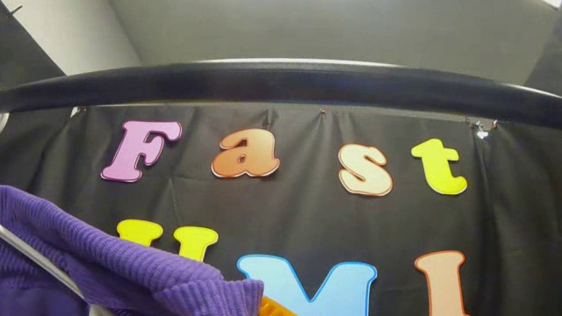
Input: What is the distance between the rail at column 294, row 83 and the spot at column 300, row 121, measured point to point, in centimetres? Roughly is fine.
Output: 100 cm
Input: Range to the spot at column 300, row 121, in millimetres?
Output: 1081 mm
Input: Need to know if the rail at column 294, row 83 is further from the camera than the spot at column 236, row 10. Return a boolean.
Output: false
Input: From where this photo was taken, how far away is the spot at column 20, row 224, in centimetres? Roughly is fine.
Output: 11 cm
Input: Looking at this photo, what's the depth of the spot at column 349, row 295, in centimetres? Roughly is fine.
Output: 57 cm
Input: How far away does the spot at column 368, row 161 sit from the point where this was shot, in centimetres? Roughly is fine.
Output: 91 cm
